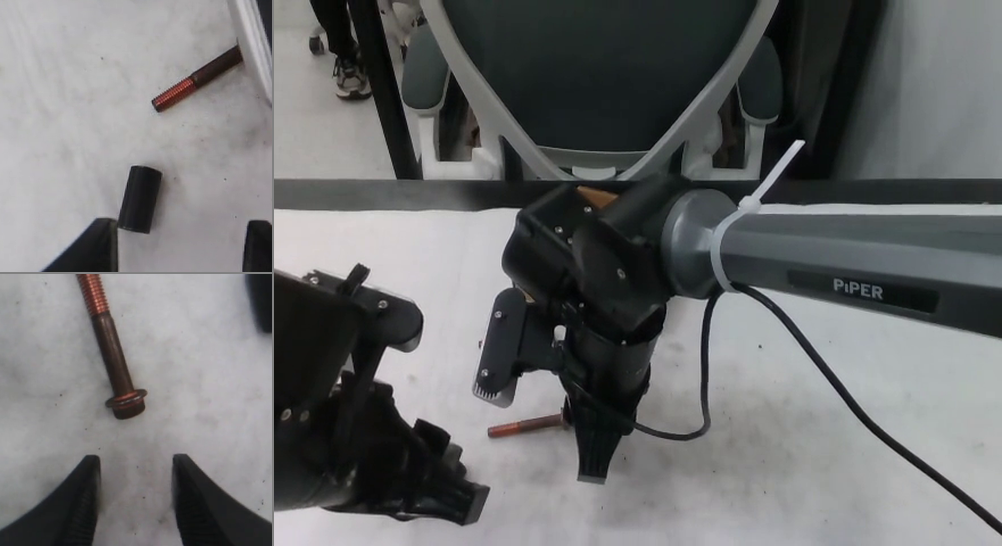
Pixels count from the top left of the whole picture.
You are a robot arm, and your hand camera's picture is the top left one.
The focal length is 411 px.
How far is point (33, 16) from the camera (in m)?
0.255
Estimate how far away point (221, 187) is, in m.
0.231
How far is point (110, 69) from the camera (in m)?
0.247
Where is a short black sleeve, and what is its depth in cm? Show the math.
Position in the image: (139, 197)
Edge pixels: (132, 232), (147, 167)
Span in the image = sqrt((147 - 132)^2 + (232 - 167)^2) = 67 px
True span: about 3.4 cm
Depth = focal length * true span / span in the image = 411 * 3.4 / 67 = 20.9 cm
